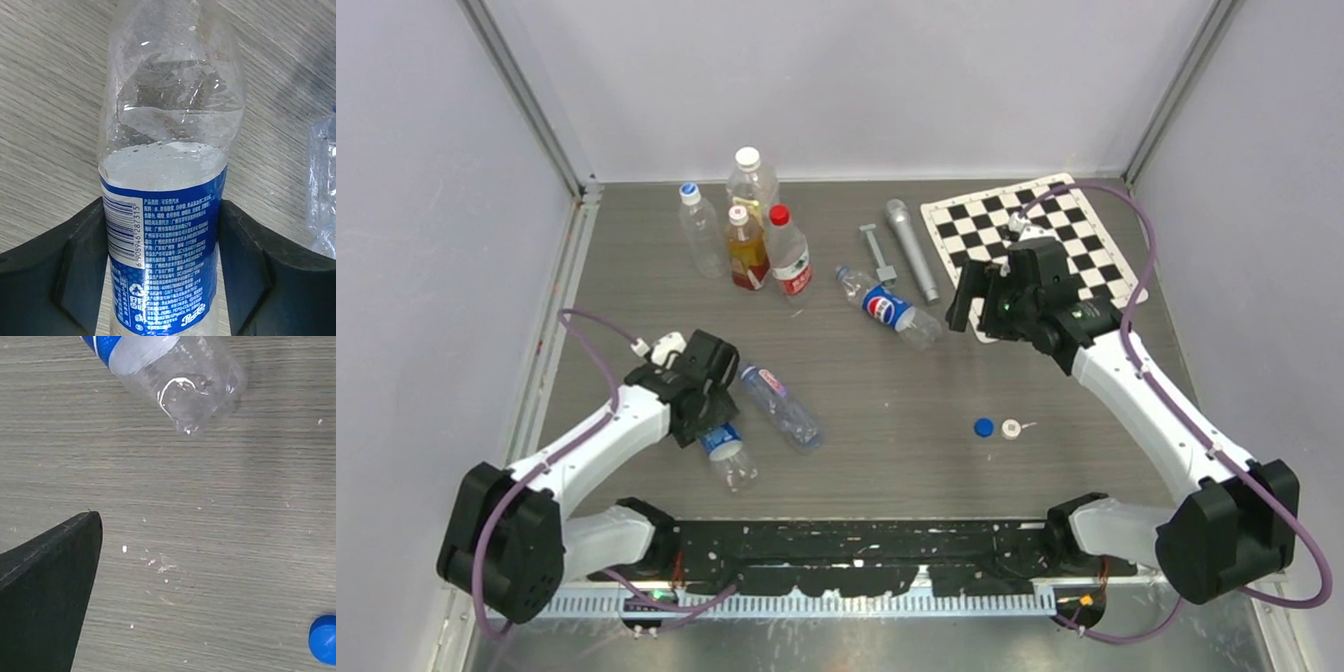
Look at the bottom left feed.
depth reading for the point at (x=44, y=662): 4.5 inches
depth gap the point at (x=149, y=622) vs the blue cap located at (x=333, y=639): 2.8 inches
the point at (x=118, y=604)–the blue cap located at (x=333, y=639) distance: 6.5 inches
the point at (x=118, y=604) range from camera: 14.4 inches
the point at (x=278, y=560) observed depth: 12.0 inches
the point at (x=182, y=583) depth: 13.3 inches
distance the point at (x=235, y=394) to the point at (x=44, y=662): 7.8 inches
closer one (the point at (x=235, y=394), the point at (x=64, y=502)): the point at (x=235, y=394)
